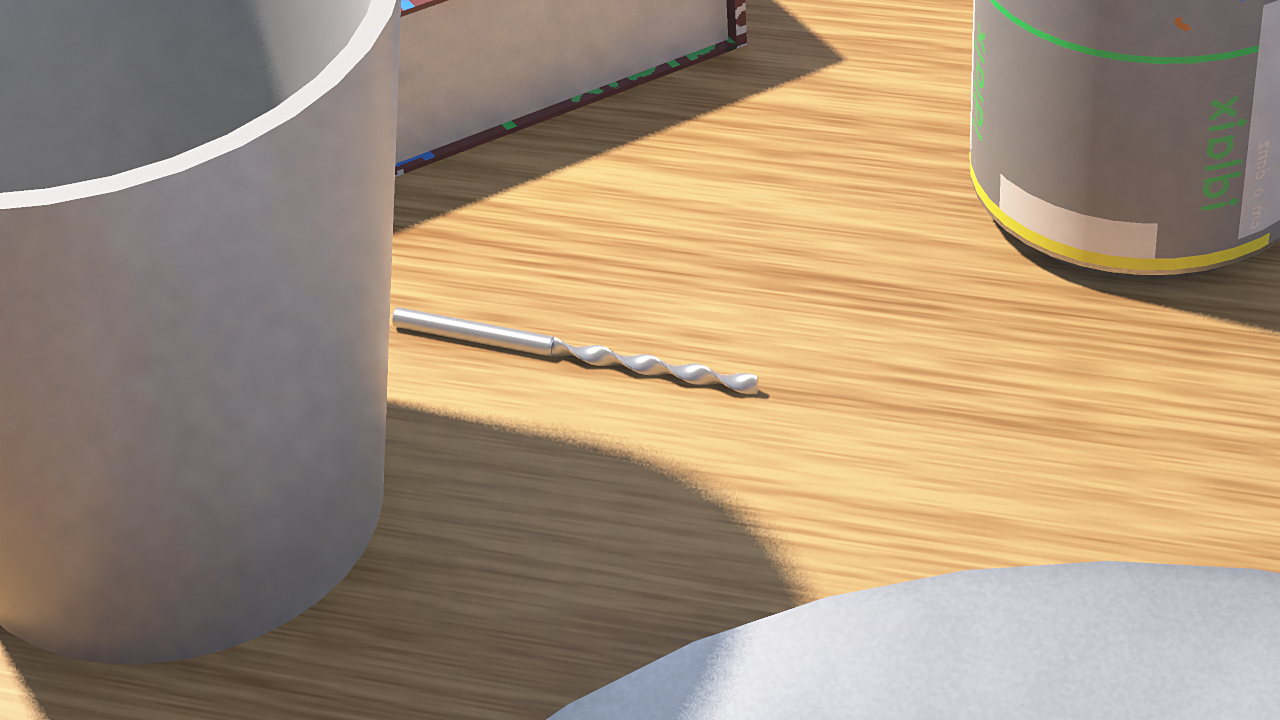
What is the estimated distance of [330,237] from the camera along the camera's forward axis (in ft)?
1.018

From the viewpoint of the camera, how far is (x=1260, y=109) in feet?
1.219

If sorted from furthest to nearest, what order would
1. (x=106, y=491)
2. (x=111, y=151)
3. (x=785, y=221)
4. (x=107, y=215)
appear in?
(x=785, y=221) > (x=111, y=151) > (x=106, y=491) > (x=107, y=215)

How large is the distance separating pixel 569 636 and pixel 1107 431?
0.272 ft

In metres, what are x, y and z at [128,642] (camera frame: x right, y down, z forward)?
(-0.066, 0.037, 0.341)

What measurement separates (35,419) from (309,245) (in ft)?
0.125

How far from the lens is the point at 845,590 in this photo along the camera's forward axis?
0.348 meters

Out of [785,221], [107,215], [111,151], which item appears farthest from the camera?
[785,221]

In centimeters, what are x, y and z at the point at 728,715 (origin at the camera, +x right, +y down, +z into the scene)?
(1.1, 4.3, 31.4)

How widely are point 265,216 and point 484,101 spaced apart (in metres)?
0.134

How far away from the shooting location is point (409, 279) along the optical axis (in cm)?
40.4

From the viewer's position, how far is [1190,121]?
0.370 m

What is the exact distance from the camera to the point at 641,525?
1.179 feet

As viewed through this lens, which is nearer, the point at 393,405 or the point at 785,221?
the point at 393,405

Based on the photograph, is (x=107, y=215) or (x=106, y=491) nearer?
(x=107, y=215)

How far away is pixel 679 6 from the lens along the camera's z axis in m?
0.438

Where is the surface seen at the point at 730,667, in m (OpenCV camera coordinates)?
(0.011, 0.037, 0.319)

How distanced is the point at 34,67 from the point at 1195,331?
16.9 cm

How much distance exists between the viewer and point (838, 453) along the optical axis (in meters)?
0.368

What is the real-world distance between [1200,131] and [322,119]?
0.450 feet

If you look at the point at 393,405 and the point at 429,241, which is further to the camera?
the point at 429,241

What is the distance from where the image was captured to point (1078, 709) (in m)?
0.314

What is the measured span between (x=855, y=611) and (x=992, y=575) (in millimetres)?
18
